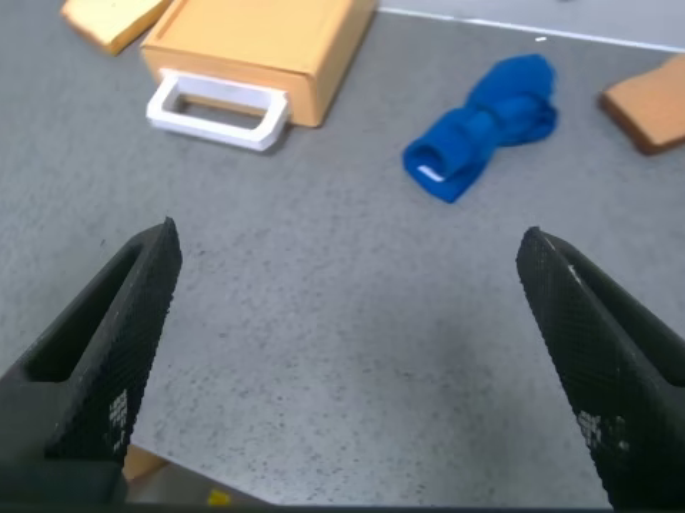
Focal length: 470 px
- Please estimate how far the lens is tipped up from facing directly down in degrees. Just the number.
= 27
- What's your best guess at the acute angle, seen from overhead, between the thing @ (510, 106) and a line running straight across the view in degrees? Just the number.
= 35
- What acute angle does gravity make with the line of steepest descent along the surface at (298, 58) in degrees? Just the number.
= 79
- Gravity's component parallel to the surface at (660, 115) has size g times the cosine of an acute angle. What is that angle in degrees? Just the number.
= 88
